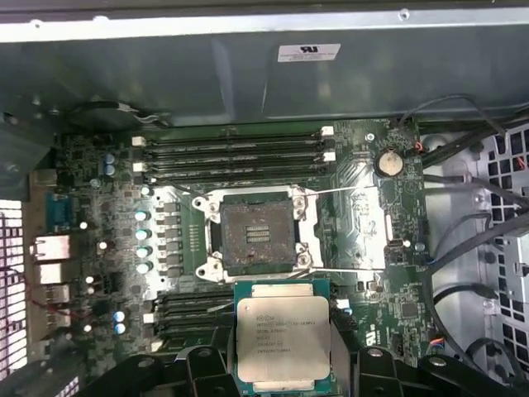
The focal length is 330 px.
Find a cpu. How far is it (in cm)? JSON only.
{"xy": [281, 339], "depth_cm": 15.1}
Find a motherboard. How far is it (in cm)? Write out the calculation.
Position in the image: (108, 208)
Endpoints: (81, 254), (427, 240)
Apparent size = sqrt((427 - 81)^2 + (254 - 240)^2) = 346 px
Physical size: about 28.6 cm
Distance = focal length * physical size / apparent size = 330 * 28.6 / 346 = 27.3 cm
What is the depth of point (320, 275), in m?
0.269
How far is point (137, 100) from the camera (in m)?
0.219
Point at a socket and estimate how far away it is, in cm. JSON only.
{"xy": [257, 236], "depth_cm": 26.6}
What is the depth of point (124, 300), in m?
0.263
